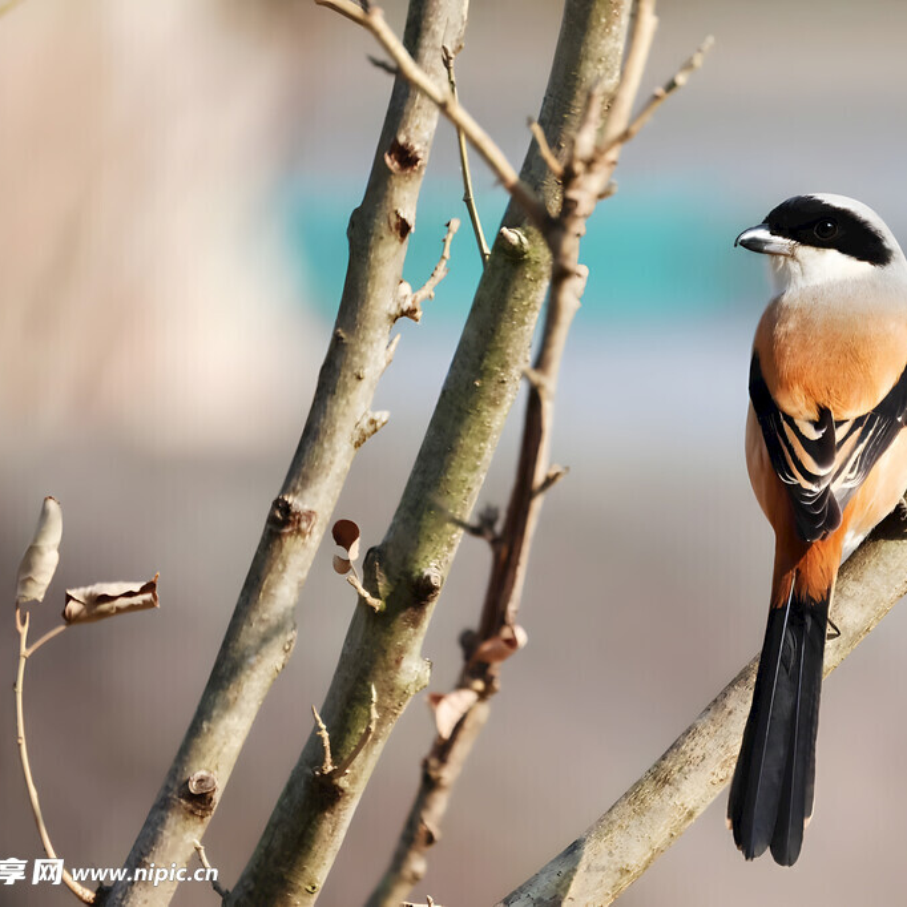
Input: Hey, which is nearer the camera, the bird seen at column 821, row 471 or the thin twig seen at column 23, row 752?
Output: thin twig
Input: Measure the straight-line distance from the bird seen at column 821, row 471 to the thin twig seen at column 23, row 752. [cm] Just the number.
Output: 28.9
